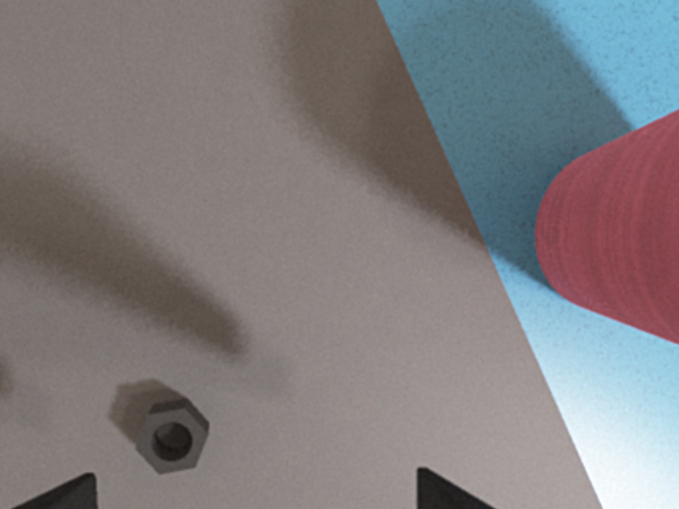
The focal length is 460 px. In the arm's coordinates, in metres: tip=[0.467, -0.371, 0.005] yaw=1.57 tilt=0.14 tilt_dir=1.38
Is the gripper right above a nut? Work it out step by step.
Nut: pixel (164, 452)
Where the gripper would land: (249, 432)
Offset right in the picture ~ -0.027 m
Offset up in the picture ~ -0.003 m
Picture right, in the arm's axes = (cos(yaw), sin(yaw)) = (cos(1.57), sin(1.57)) = (0.001, 1.000)
Picture up, in the arm's axes = (-sin(yaw), cos(yaw)) = (-1.000, 0.001)
Move = offset right * picture right + offset up * picture up = -0.027 * (0.001, 1.000) + (-0.003) * (-1.000, 0.001) = (0.003, -0.027) m
New position = tip + move = (0.467, -0.371) + (0.003, -0.027) = (0.470, -0.398) m
Length of the move = sqrt(0.003**2 + (-0.027)**2) = 0.027 m
Lined up (within 0.02 m)? 0.027 >= 0.02, so no
